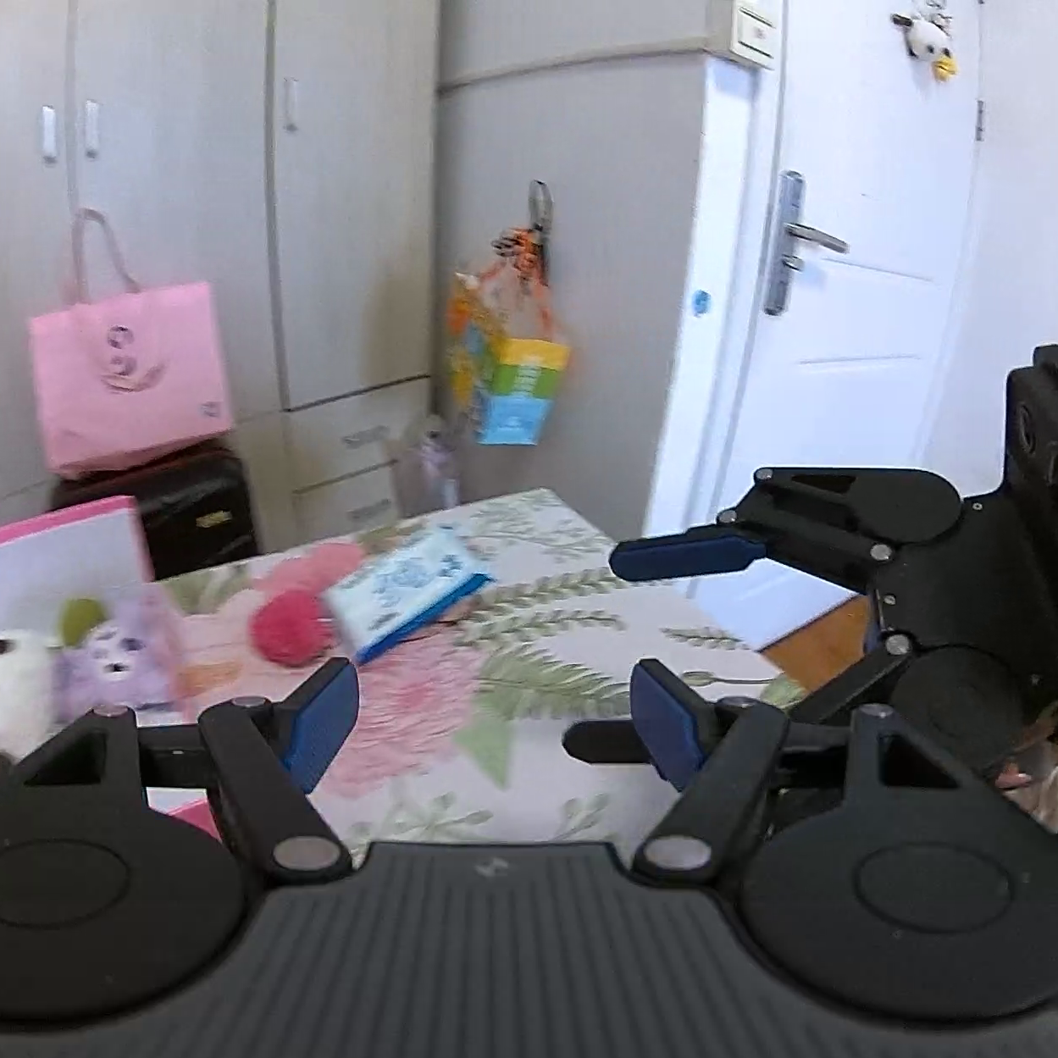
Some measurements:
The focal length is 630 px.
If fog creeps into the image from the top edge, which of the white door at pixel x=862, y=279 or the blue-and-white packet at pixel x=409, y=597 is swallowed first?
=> the white door
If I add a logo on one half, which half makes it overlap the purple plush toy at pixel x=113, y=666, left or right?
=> left
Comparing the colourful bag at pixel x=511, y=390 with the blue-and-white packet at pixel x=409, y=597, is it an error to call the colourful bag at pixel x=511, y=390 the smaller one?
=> yes
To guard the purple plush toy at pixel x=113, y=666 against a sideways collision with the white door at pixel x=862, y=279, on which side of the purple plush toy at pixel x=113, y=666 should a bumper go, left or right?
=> right
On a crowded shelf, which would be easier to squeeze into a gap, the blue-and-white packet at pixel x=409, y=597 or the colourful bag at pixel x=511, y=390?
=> the blue-and-white packet
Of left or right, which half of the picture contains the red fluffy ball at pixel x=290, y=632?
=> left
